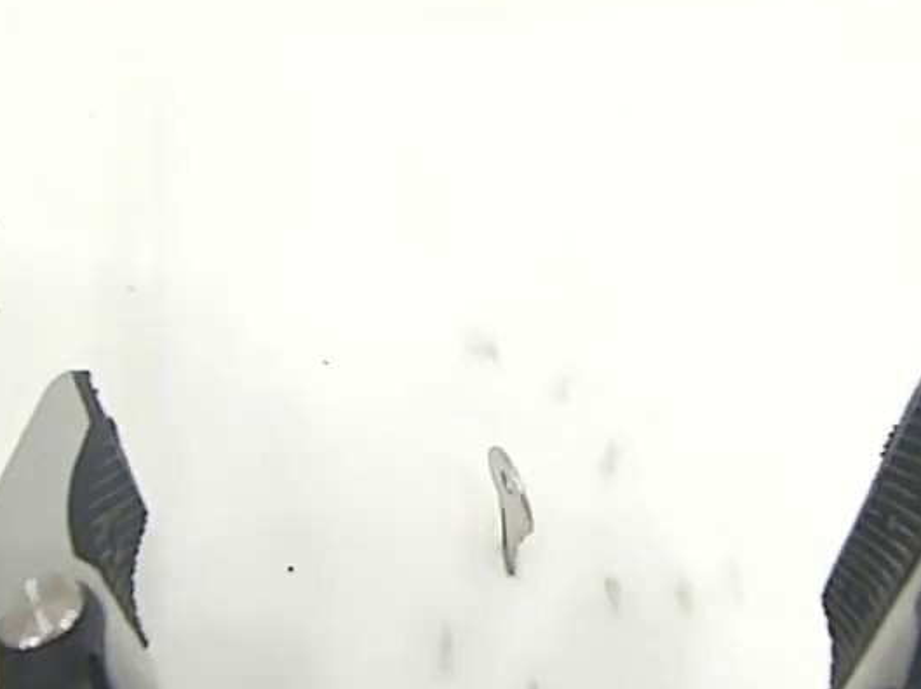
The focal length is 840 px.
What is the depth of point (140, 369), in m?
0.19
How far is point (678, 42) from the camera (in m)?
0.24
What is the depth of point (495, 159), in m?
0.22
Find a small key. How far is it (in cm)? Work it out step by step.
Pixel: (510, 510)
Opposite edges: (505, 451), (520, 553)
Apparent span = sqrt((520 - 505)**2 + (553 - 451)**2) = 103 px
Actual span ~ 2.3 cm
Depth = focal length * actual span / apparent span = 840 * 2.3 / 103 = 18.8 cm
